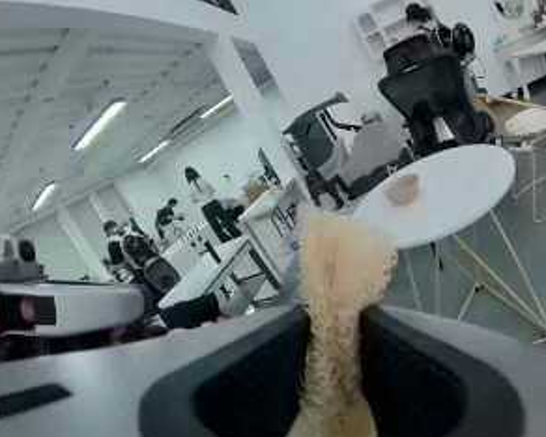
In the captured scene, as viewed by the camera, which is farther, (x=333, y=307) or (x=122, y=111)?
(x=122, y=111)

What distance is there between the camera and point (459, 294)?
1.098 meters

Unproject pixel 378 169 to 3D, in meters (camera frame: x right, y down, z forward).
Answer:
(0.656, -0.303, 1.657)

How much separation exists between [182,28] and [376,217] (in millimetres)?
2766

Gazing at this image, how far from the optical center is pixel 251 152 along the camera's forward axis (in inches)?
219.23

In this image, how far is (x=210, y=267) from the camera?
1970 millimetres

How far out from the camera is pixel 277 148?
320.1 centimetres

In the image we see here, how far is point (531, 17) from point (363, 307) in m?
4.238

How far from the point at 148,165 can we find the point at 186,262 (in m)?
2.923

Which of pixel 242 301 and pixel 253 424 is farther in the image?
pixel 242 301

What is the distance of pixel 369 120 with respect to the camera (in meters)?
2.945

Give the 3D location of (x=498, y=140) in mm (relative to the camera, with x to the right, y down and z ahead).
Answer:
(1571, -509, 1524)

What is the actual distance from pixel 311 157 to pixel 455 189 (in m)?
2.125

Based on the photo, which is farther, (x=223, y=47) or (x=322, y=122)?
(x=223, y=47)

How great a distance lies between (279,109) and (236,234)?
8.326 ft

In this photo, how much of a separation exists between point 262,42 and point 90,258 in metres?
5.520

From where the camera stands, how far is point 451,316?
1.036 meters

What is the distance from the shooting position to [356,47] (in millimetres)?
3037

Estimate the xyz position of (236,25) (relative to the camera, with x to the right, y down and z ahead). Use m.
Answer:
(-0.602, -2.548, 3.304)

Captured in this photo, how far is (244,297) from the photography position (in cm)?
214.2

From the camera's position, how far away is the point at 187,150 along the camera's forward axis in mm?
5961

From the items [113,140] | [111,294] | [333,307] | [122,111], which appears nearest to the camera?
[333,307]

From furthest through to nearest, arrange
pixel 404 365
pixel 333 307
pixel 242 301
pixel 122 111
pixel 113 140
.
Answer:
pixel 113 140
pixel 122 111
pixel 242 301
pixel 333 307
pixel 404 365
